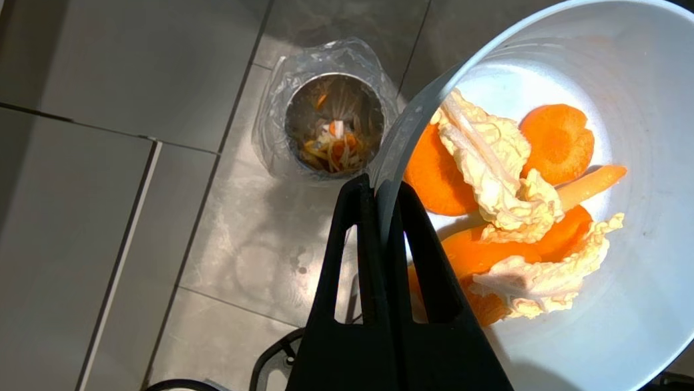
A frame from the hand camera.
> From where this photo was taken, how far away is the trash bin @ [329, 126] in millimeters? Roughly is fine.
Roughly 1051 mm from the viewpoint.
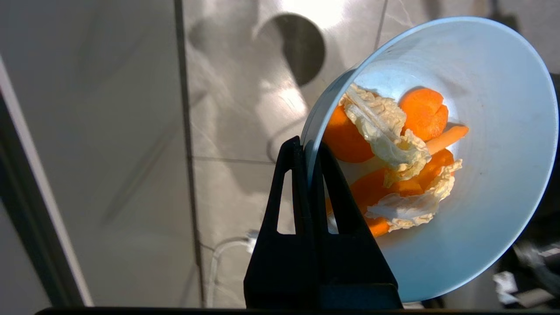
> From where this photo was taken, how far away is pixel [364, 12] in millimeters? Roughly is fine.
Roughly 531 mm from the viewpoint.
